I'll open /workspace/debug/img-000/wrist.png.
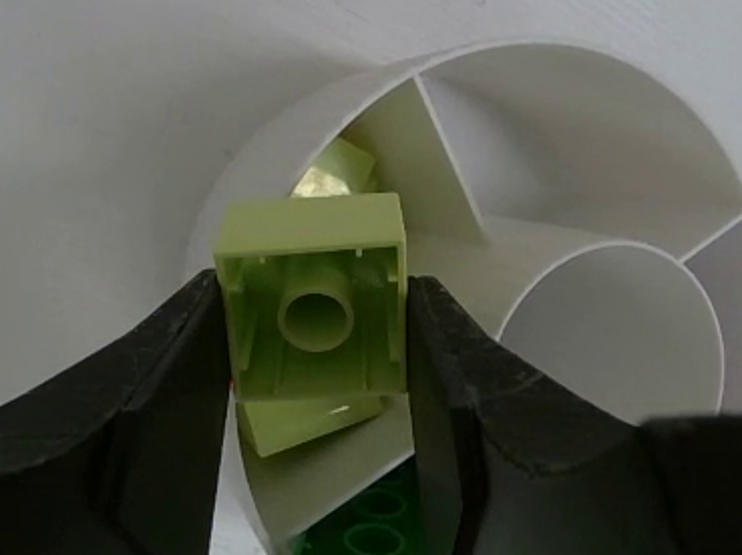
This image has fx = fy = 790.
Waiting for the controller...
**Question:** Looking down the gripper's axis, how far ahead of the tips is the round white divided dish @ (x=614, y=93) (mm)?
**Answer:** 64 millimeters more.

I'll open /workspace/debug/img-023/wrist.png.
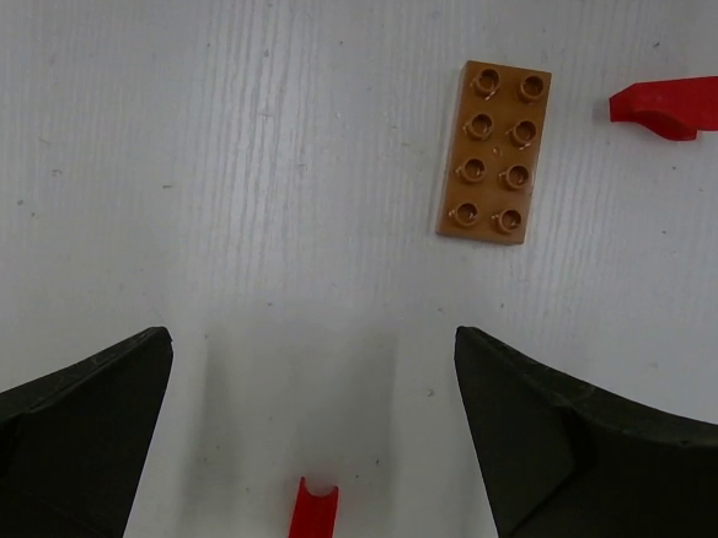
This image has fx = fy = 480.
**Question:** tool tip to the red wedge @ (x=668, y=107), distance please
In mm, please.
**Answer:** The red wedge @ (x=668, y=107) is 150 millimeters away.

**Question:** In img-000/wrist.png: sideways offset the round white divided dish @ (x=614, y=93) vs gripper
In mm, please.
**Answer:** Around 73 millimeters to the right.

